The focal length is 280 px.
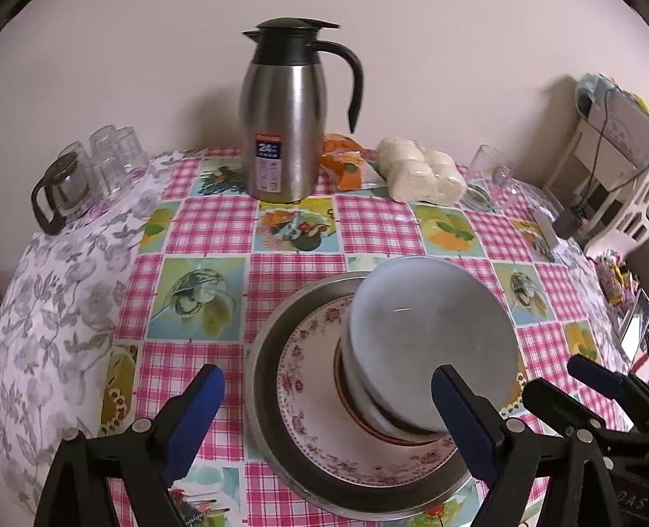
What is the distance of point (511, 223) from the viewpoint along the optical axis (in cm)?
48.7

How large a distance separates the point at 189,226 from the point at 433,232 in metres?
0.371

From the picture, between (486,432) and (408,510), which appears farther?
(408,510)

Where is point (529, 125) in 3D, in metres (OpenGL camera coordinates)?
(0.529, 0.381, -0.519)

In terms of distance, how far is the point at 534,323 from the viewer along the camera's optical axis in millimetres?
341

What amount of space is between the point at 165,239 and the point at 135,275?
0.223ft

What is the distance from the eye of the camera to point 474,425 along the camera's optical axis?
0.220 ft

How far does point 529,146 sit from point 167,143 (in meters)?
0.904

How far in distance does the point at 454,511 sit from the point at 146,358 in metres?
0.376

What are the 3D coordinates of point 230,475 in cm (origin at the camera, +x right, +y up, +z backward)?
(-9.0, -19.6, -19.5)

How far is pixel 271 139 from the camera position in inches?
13.40

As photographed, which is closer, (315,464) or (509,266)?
(315,464)

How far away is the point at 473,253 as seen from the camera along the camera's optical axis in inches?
16.11

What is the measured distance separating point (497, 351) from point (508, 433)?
4.42 inches

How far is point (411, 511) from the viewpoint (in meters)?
0.141

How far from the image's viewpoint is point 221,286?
0.322 meters

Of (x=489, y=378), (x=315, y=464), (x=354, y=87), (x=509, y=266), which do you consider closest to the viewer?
(x=489, y=378)

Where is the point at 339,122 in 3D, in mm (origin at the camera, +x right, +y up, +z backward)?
(31, 296, -532)

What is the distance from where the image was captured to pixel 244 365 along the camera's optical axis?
10.51 inches

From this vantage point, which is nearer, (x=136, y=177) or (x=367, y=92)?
(x=136, y=177)

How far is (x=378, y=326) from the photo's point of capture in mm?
159

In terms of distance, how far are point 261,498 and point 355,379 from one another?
0.175 metres

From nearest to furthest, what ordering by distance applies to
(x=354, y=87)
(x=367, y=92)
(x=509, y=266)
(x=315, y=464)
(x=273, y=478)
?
1. (x=315, y=464)
2. (x=273, y=478)
3. (x=354, y=87)
4. (x=509, y=266)
5. (x=367, y=92)
